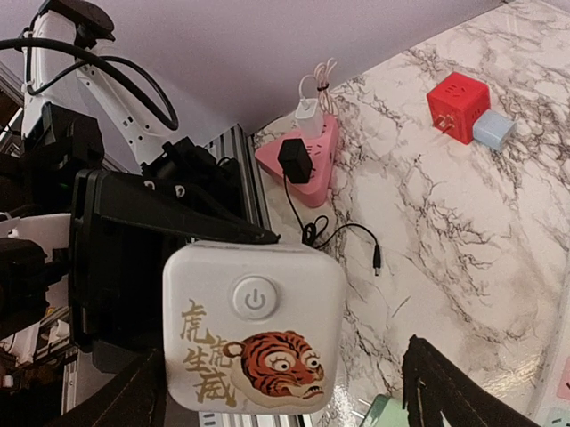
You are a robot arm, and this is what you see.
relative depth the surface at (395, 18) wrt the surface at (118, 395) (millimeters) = 455
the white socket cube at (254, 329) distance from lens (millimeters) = 86
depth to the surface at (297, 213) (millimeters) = 421
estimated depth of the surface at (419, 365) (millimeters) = 86
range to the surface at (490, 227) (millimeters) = 266
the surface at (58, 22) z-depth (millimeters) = 252
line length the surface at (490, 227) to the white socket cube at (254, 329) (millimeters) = 289
